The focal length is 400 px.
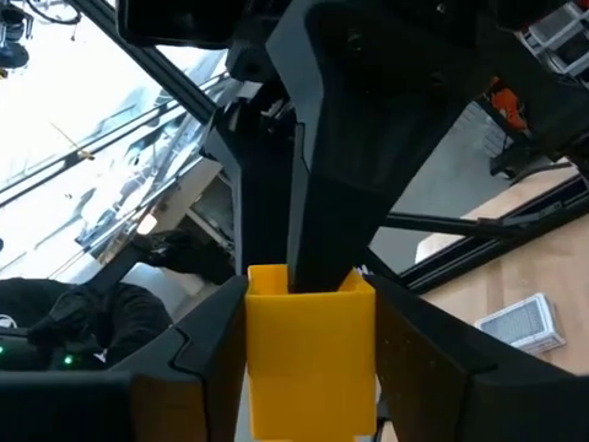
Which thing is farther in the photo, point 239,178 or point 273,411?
point 239,178

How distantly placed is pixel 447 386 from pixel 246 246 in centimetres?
10.3

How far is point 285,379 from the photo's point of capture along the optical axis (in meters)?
0.092

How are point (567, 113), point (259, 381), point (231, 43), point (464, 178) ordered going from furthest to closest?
point (464, 178), point (567, 113), point (231, 43), point (259, 381)

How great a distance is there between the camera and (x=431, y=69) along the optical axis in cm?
11.1

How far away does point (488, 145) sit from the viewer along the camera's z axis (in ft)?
9.393

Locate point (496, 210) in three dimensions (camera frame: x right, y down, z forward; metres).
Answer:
(0.356, -0.018, 0.726)

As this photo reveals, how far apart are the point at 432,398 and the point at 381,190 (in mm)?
58

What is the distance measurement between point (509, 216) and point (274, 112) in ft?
1.966

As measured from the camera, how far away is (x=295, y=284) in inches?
4.26

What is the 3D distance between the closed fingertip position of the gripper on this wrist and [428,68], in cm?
7.0

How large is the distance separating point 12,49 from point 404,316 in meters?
2.785

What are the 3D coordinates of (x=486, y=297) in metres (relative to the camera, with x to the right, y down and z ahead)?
(0.274, 0.110, 0.586)

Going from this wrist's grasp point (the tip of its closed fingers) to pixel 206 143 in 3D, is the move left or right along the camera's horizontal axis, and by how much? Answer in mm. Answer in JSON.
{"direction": "left", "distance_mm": 46}

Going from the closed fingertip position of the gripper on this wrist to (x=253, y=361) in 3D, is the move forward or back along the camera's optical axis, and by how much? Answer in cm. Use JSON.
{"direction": "back", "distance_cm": 1.8}

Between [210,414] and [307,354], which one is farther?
[307,354]

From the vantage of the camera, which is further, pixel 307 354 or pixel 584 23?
pixel 584 23

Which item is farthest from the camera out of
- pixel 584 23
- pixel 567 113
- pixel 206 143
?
pixel 584 23

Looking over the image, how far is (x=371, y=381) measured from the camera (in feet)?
0.309

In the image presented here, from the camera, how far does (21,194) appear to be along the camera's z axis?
296.7 centimetres

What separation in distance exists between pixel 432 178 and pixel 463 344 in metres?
3.751

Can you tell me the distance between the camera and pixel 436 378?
6.8 cm

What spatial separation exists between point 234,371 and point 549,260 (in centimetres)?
58.4

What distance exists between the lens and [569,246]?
1.764 ft

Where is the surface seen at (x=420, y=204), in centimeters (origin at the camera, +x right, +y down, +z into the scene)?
(104.1, -13.8, 339.0)

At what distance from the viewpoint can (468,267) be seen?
26.24 inches

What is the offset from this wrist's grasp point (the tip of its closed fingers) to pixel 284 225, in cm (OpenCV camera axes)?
(-0.7, -1.7, 5.6)
